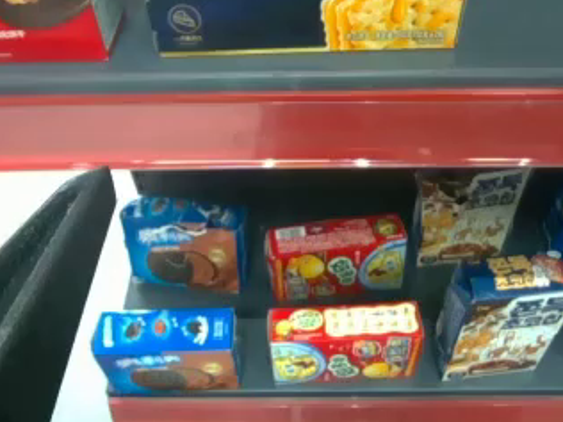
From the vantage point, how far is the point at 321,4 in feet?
0.87

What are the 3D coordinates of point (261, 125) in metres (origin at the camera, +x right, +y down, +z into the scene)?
(-0.010, -0.040, 0.277)

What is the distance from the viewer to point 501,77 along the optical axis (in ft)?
0.90

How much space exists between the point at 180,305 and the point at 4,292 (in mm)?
522

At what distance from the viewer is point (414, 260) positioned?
565 mm

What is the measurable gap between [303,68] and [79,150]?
0.382 ft

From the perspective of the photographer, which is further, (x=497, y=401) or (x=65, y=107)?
(x=497, y=401)

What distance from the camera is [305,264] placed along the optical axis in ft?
1.80

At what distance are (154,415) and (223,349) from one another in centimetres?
13.0

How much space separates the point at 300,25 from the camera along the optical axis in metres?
0.27

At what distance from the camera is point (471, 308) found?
495 mm

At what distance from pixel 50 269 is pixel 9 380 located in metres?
0.02

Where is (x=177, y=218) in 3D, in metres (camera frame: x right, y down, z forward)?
(-0.099, 0.007, 0.555)

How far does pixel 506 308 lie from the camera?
49.6cm

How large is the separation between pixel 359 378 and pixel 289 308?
108 millimetres

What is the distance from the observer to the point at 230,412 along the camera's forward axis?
22.90 inches

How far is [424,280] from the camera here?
574mm

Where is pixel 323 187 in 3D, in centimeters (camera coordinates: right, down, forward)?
(4.2, -2.3, 58.7)

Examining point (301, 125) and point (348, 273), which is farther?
point (348, 273)

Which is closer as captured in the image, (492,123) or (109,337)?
(492,123)

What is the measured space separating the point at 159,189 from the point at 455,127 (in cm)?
36.4
